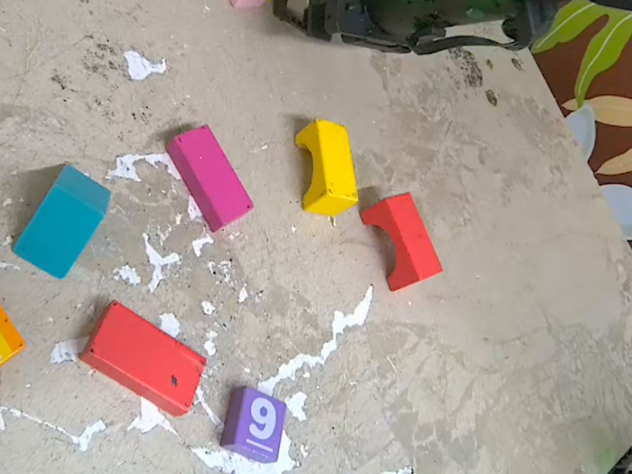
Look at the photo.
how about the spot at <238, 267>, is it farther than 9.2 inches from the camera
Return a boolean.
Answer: true
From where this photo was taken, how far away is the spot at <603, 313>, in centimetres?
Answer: 62.7
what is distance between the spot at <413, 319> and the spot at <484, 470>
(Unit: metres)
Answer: 0.107
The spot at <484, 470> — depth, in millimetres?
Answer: 446
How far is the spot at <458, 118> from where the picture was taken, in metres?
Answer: 0.591
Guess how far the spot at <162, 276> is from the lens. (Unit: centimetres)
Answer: 33.9
